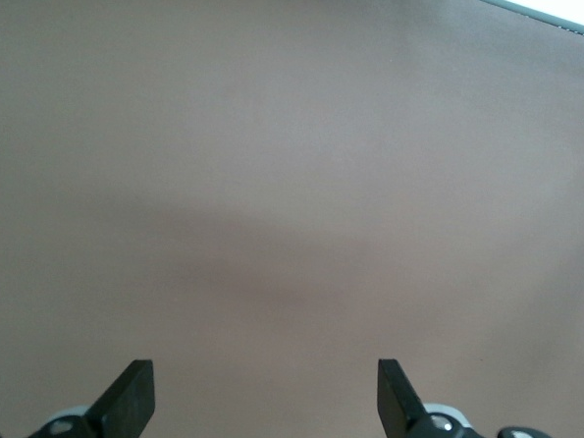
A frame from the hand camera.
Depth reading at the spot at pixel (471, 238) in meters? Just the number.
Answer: 0.548
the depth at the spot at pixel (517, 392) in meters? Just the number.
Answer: 0.585
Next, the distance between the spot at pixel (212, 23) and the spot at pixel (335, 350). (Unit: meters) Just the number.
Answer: 0.474
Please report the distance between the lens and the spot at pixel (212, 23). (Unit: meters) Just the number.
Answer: 0.483
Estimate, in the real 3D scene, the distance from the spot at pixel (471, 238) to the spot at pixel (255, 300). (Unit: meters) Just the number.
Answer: 0.322
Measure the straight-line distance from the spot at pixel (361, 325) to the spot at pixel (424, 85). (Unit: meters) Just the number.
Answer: 0.346
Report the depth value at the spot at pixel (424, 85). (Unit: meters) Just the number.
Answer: 0.516
